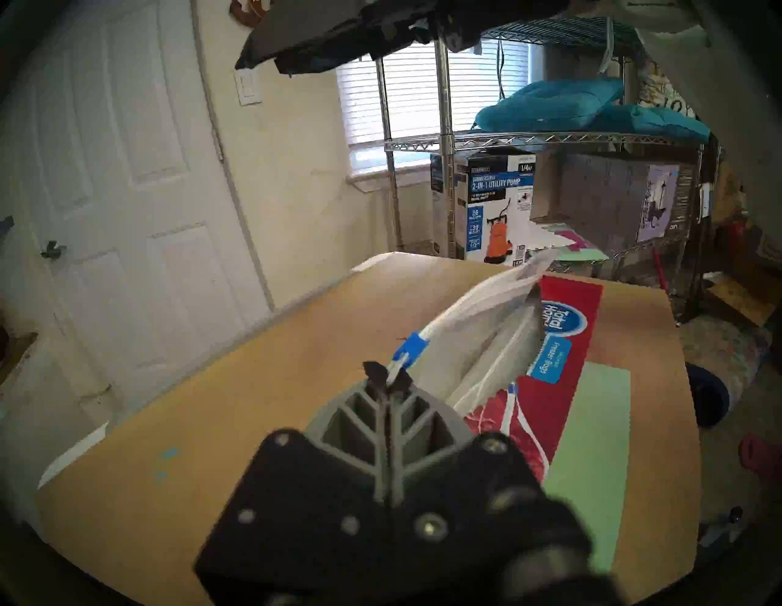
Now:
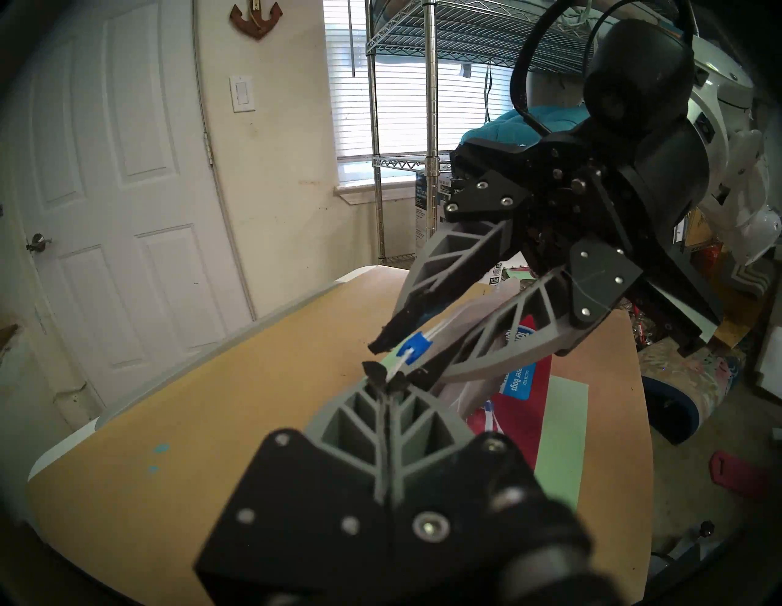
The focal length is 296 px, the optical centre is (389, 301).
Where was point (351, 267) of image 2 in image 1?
[368, 256]
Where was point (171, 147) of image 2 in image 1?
[180, 145]
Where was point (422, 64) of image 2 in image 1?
[431, 43]
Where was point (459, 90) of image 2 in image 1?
[471, 67]
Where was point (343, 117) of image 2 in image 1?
[353, 103]
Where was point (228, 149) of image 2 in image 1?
[237, 143]
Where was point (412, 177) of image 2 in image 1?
[427, 160]
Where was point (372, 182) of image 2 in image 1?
[385, 168]
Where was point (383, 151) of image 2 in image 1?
[395, 135]
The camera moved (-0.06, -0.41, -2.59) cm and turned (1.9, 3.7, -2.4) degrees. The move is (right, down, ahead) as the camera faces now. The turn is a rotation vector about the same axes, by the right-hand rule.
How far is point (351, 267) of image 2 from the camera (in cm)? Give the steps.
Match in image 1: (368, 256)
Lens distortion: small
Without the rotation = (368, 256) rotated by (-1.9, -3.7, 2.4) degrees = (351, 264)
Disparity in y = 264 − 267 = -3 px, too small to triangulate
Depth by eye ≈ 121.8 cm
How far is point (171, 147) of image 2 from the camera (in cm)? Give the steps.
Match in image 1: (180, 145)
Lens distortion: too large to triangulate
Depth by eye ≈ 85.3 cm
